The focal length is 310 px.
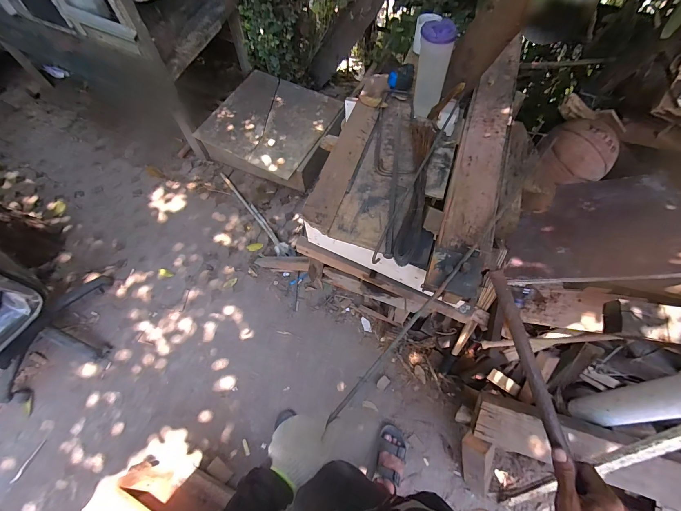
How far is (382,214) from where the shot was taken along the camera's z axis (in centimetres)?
74.9

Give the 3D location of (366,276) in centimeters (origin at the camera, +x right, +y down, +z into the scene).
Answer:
(7.2, 5.7, 84.9)

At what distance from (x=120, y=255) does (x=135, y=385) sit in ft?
2.10

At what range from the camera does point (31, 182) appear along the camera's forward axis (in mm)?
1682

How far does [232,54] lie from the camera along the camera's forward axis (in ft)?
6.01

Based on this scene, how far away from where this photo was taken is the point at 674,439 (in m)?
0.64

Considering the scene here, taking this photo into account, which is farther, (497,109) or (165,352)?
(165,352)

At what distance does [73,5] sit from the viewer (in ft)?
3.97

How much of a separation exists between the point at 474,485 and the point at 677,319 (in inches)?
31.70

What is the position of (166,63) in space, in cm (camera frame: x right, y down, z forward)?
(-75.4, -83.6, 133.0)

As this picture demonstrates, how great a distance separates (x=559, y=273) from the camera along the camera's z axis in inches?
33.41

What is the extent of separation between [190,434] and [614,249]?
5.213 feet

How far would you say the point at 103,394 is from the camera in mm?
1288

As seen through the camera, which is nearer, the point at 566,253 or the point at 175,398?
the point at 566,253

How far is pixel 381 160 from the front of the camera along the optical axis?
2.694 feet

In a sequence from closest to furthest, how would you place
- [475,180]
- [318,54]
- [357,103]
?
[475,180]
[357,103]
[318,54]

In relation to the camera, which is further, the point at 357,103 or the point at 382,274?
the point at 357,103

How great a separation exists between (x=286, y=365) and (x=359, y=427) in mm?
389

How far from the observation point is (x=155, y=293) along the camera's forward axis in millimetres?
1455

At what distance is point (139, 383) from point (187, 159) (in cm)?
117.9

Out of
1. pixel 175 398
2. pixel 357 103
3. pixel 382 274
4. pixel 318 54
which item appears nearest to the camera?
pixel 382 274

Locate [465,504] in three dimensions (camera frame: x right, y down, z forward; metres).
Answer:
(0.446, 0.889, 1.094)

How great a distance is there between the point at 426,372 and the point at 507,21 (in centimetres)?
113.2
